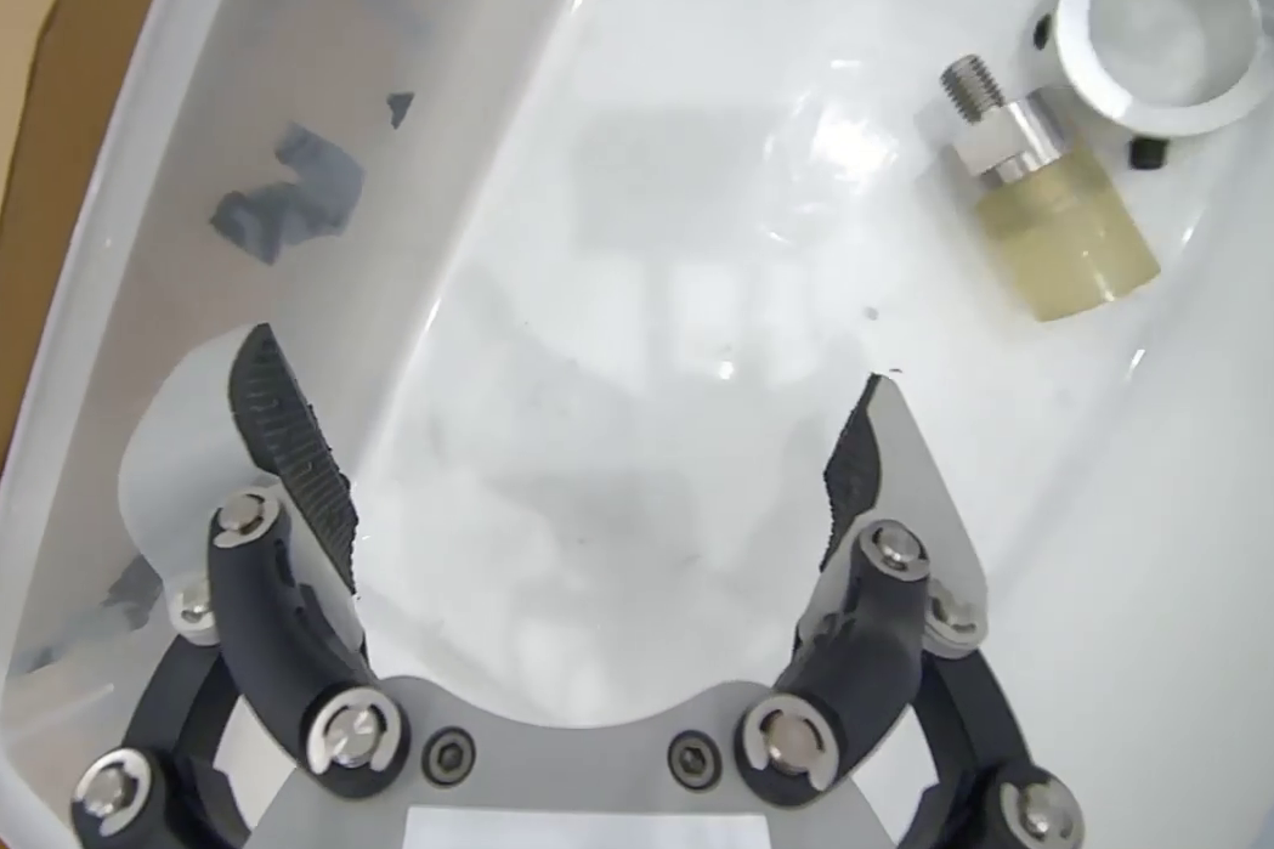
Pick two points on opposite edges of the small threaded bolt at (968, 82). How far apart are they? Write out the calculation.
True span: about 1.4 cm
Edges: (955, 61), (987, 111)
Span in the image = sqrt((987 - 955)^2 + (111 - 61)^2) = 59 px
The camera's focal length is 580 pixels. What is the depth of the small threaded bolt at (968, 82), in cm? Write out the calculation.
Distance = focal length * true span / span in the image = 580 * 1.4 / 59 = 13.8 cm
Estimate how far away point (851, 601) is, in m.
0.077
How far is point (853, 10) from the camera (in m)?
0.146
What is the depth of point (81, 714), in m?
0.127
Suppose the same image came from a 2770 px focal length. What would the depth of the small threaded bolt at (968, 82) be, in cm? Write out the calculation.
Distance = focal length * true span / span in the image = 2770 * 1.4 / 59 = 65.7 cm
